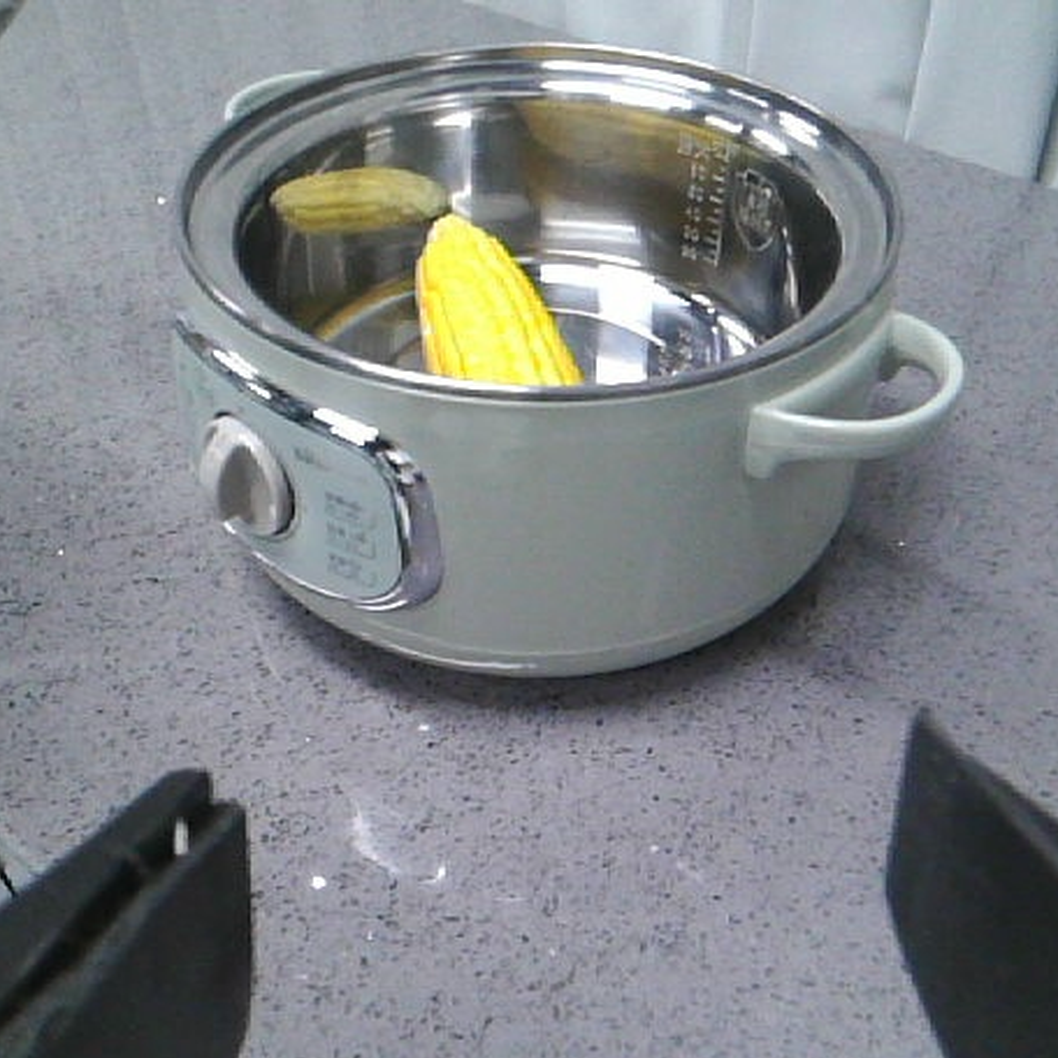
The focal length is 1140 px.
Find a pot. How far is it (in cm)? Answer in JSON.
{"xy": [569, 537], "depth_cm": 33.1}
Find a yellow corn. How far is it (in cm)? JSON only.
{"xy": [490, 305], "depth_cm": 41.0}
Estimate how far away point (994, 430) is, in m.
0.514
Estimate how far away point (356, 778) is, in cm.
37.3
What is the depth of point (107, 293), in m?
0.585
